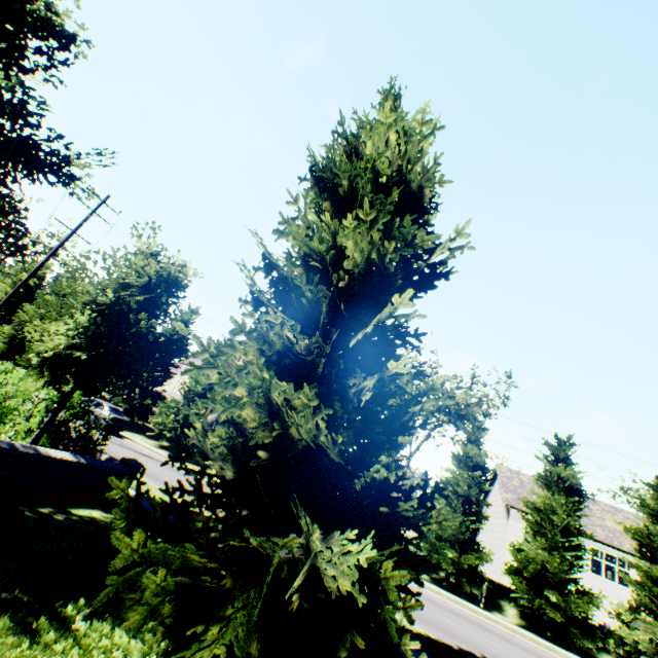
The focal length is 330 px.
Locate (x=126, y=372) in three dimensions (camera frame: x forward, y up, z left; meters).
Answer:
(8.24, -1.09, 5.06)

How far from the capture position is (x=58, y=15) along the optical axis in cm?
508

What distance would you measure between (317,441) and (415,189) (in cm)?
495

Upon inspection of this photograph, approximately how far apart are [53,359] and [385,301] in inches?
301

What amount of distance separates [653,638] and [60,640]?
2733 cm

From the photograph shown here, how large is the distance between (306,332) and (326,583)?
335 centimetres

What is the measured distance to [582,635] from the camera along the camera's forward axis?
57.2ft

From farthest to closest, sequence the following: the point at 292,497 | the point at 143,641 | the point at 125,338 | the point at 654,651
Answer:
the point at 654,651, the point at 125,338, the point at 292,497, the point at 143,641

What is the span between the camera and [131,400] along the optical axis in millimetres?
28328

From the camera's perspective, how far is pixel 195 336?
542cm

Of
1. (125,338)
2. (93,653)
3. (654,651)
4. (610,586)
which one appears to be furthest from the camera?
(610,586)

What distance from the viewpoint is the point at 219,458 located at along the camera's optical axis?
16.0 ft

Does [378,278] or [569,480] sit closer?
[378,278]

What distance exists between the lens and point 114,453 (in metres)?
15.2

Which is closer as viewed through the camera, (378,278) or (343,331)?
(378,278)

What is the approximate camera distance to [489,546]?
3200 cm

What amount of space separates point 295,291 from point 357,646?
482 centimetres

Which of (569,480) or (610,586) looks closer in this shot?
(569,480)

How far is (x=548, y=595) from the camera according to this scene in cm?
1898

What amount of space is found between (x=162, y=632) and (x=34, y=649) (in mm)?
1077

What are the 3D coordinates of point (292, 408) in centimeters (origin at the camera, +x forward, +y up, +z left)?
(455, -110, 51)

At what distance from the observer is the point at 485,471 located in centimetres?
2244

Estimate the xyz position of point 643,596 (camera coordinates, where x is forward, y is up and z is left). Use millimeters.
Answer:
(18266, -14869, -17438)
